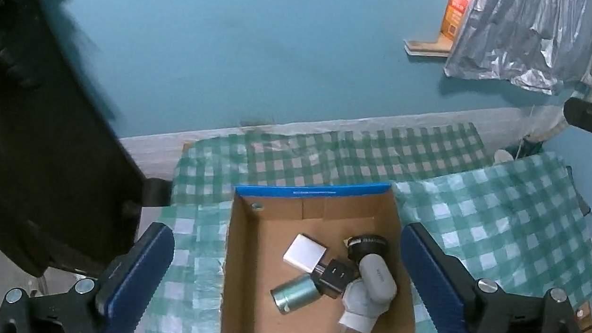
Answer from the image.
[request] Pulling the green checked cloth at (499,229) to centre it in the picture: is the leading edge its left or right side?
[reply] Left.
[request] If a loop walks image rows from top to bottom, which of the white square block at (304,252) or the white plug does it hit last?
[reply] The white plug.
